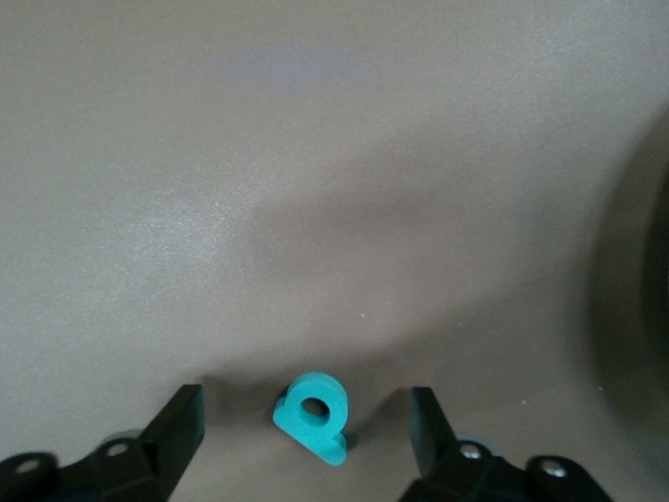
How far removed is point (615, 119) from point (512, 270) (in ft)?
0.213

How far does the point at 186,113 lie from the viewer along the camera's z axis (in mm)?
147

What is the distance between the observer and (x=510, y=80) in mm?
144

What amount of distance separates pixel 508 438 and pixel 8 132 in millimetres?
220

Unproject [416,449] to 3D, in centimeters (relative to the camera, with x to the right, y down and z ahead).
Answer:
(2.8, 6.9, 14.2)

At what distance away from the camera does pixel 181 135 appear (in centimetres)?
14.7

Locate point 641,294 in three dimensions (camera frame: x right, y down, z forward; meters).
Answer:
(0.112, 0.015, 0.147)

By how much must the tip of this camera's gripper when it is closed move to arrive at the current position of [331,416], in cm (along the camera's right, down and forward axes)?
(0.9, 0.0, -1.7)

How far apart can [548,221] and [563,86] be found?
4.8 centimetres

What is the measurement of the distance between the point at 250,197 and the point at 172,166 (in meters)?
0.031

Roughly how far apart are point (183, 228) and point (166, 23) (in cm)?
7.4

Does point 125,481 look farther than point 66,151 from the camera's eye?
No

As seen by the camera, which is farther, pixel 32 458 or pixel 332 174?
pixel 332 174

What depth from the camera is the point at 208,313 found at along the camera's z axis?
0.499 ft

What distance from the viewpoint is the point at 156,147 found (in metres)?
0.148

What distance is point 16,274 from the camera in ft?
0.500

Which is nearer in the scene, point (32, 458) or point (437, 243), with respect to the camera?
point (32, 458)

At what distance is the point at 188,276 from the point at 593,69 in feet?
0.542

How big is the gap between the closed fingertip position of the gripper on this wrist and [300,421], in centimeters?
1.7

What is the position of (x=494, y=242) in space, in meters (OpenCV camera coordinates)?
(0.058, -0.004, 0.148)

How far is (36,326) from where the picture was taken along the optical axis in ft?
0.504

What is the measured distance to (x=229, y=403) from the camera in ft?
0.507

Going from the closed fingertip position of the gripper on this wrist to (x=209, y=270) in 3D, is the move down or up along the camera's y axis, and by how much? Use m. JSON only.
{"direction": "up", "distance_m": 0.053}

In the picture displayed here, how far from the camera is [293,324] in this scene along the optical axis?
0.152m

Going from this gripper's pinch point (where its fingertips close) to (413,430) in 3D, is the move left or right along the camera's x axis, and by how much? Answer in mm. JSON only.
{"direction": "right", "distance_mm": 38}
